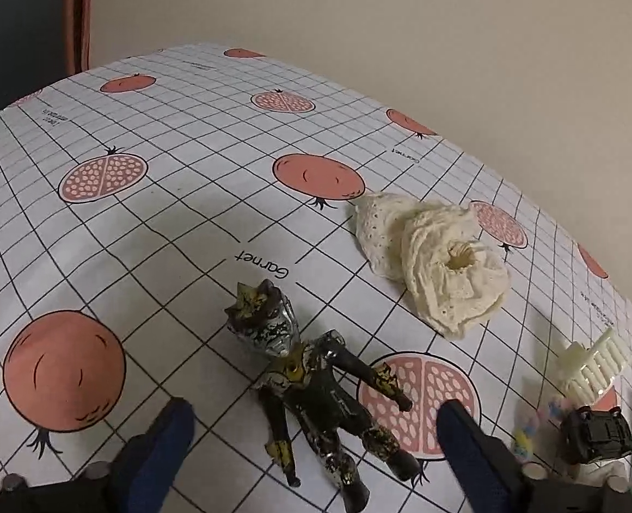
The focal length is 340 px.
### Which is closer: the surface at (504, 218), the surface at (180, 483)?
the surface at (180, 483)

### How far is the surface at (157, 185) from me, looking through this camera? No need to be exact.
approximately 21 centimeters

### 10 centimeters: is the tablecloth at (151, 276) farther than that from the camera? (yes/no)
yes

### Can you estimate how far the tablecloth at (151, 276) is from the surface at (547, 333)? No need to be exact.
approximately 28 centimeters

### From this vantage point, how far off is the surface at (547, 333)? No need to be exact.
approximately 21 centimeters

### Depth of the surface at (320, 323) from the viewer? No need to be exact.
approximately 17 centimeters

